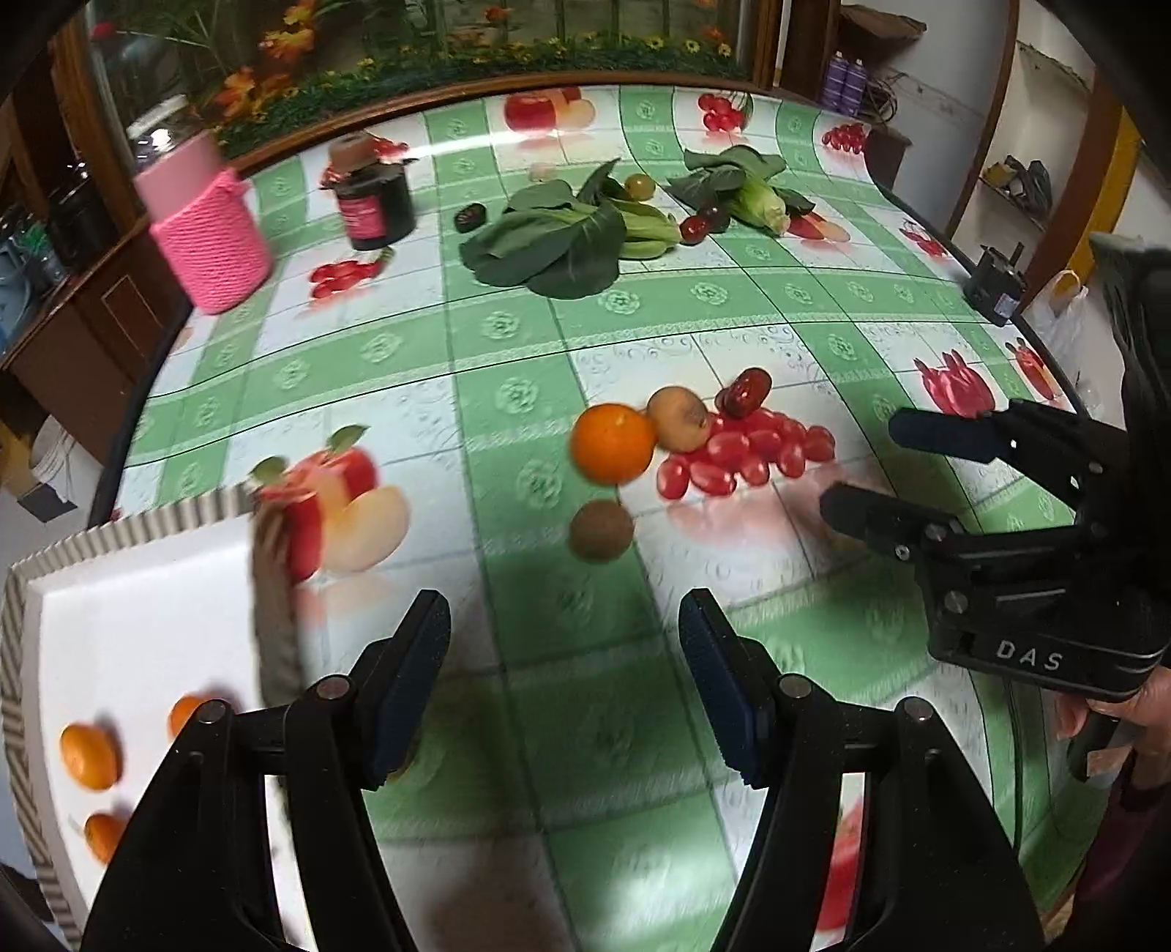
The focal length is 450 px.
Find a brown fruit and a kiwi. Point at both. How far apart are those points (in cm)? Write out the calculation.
Brown fruit: pixel (679, 418), depth ≈ 17.1 cm
Kiwi: pixel (601, 529), depth ≈ 15.5 cm
Offset across the image ≈ 5.2 cm
Depth offset = 17.1 − 15.5 = 1.6 cm
Total distance = √(offset across the image² + depth offset²) = √(5.2² + 1.6²) = 5.4 cm
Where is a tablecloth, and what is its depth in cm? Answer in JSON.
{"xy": [513, 352], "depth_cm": 22.1}
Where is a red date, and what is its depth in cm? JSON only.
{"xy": [745, 392], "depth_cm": 18.6}
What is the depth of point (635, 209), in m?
0.254
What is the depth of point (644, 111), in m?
0.345
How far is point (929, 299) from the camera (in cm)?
26.7
